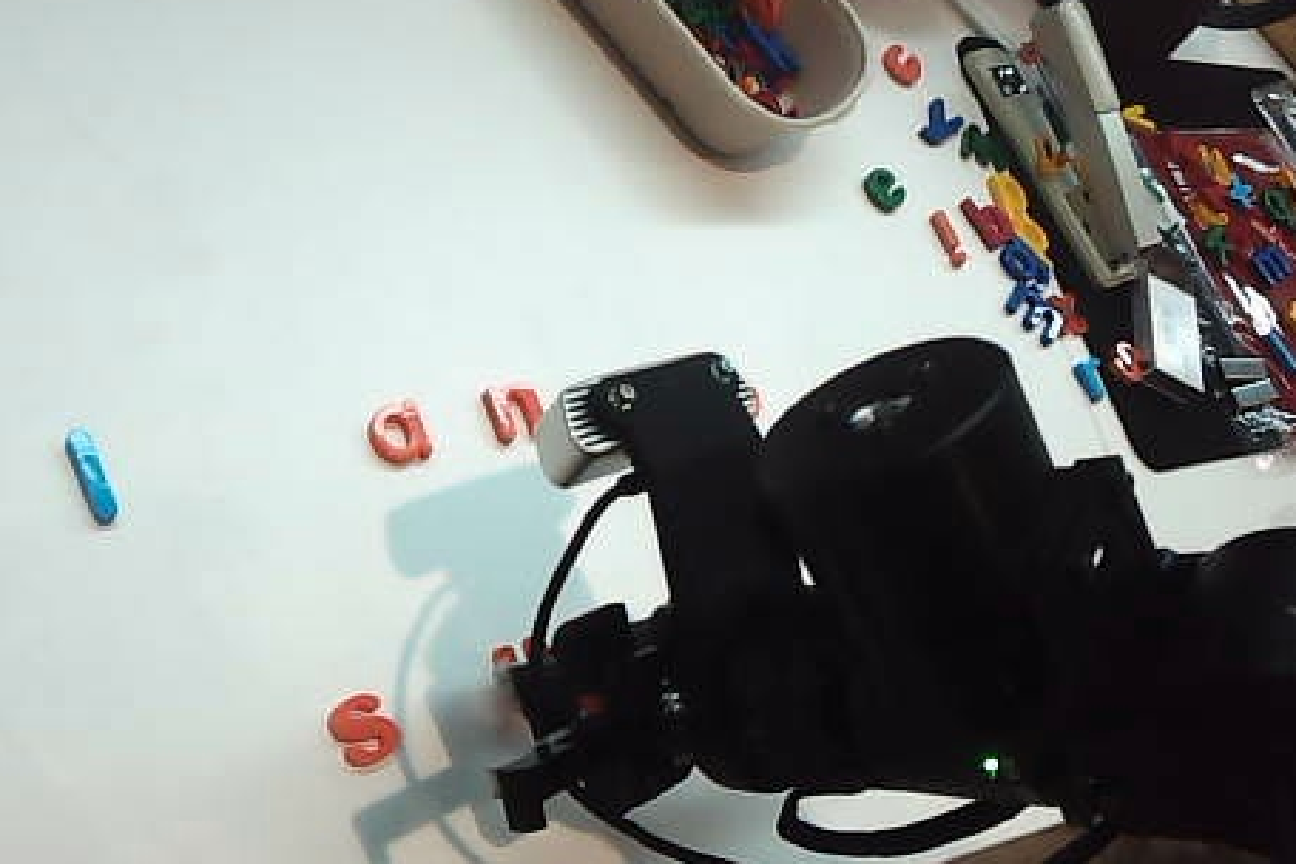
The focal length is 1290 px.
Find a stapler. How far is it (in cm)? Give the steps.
Location: (1053, 106)
Endpoints: (1035, 64), (1127, 281)
Size in pixels = √((1127 - 1035)² + (281 - 64)²) = 236 px
Physical size ≈ 13.9 cm
Depth = focal length · physical size / size in pixels = 1290 · 13.9 / 236 = 76.0 cm
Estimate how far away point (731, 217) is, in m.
0.621
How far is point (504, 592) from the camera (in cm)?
48.4
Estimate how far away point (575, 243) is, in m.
0.567
